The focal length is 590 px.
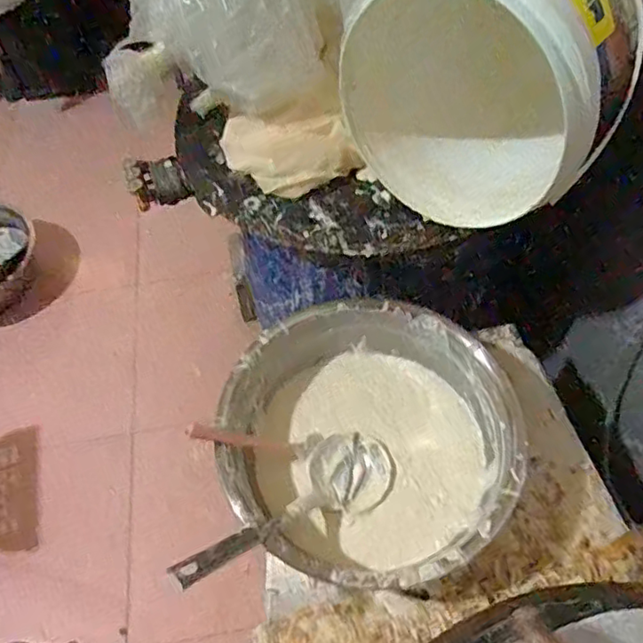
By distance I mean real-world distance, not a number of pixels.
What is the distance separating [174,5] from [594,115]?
0.593 m

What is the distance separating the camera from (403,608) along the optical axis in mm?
743

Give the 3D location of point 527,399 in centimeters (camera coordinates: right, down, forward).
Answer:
(31.1, 11.7, 88.6)

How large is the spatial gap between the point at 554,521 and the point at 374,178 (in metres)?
0.546

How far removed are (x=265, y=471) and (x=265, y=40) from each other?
0.600m

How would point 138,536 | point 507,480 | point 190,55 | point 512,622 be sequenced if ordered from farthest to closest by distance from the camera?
point 138,536
point 190,55
point 507,480
point 512,622

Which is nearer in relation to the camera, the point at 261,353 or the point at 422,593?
the point at 422,593

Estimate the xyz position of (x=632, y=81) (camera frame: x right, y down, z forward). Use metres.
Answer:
(0.344, -0.265, 0.650)

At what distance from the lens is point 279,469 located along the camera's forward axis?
0.817m

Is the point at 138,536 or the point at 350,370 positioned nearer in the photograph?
the point at 350,370

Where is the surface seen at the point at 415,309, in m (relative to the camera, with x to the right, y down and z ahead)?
(0.137, -0.018, 0.863)

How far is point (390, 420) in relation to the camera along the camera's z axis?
2.845ft

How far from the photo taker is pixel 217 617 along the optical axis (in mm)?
1308

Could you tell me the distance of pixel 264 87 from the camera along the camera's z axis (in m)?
0.867

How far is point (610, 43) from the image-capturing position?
2.061ft

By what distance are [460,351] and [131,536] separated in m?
0.991

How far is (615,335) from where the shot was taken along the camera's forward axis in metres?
0.980

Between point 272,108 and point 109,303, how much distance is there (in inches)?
44.21

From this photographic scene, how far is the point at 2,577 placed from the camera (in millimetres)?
1367

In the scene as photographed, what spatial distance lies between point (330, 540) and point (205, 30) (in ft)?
2.395

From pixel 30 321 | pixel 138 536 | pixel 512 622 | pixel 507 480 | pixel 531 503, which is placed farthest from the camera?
pixel 30 321

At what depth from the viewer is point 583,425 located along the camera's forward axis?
41.16 inches

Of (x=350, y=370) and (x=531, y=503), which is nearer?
(x=531, y=503)
